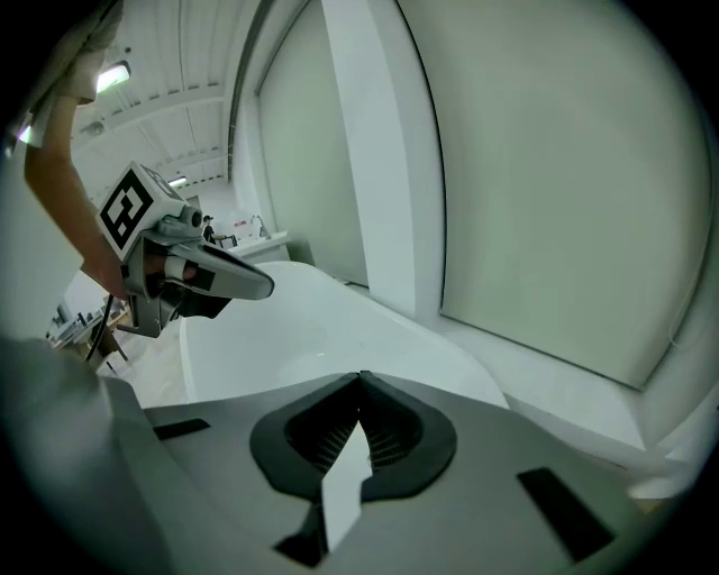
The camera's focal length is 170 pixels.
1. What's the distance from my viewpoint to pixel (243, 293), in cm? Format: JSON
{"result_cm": 14.9}
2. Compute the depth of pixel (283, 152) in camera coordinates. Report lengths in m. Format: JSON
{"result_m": 1.068}
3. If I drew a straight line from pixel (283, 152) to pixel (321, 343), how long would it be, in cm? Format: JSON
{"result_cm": 144.7}
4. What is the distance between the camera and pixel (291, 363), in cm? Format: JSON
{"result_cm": 86.0}
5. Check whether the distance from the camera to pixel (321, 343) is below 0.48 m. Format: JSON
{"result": false}
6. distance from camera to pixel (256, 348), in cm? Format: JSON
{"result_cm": 81.3}
